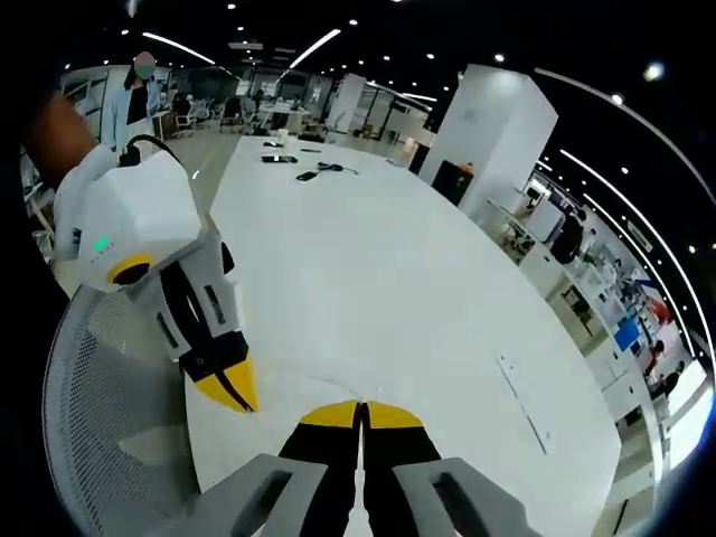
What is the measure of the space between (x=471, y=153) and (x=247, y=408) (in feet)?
10.485

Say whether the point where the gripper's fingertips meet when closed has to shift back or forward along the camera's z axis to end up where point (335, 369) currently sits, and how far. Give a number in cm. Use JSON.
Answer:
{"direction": "forward", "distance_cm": 20.8}

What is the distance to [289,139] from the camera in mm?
1035

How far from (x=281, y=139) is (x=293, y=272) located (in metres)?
1.126

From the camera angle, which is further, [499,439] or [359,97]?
[359,97]

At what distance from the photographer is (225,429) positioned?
0.715 feet

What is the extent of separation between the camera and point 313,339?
36.1cm

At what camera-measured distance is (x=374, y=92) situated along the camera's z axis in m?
4.886

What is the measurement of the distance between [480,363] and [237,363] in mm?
464

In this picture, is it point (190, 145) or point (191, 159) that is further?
point (190, 145)

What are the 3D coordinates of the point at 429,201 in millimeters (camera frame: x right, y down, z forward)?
(363, -450, 1134)

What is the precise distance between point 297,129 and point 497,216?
4.418 m

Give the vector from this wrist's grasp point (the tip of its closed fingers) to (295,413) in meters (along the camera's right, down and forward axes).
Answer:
(-0.094, 0.108, 0.142)

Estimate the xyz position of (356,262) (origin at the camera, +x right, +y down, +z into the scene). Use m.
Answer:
(-0.007, -0.059, 0.539)

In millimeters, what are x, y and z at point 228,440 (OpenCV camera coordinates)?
(-158, 184, 210)

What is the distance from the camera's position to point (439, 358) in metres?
0.414

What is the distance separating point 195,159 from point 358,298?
4.036 meters

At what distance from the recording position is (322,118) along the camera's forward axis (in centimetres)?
532.8

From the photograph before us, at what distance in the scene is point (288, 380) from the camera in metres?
0.298

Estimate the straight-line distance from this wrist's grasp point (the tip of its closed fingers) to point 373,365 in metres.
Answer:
0.245

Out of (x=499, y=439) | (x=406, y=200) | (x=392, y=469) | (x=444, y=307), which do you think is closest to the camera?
(x=392, y=469)

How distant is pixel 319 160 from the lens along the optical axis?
3.503 ft

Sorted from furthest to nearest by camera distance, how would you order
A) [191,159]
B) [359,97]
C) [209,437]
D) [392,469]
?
[359,97], [191,159], [209,437], [392,469]

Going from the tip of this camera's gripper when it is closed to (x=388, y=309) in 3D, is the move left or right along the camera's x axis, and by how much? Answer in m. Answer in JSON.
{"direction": "right", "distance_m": 0.047}

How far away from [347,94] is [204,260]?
6948mm

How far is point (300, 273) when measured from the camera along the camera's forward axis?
455mm

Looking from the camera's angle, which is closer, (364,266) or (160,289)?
(160,289)
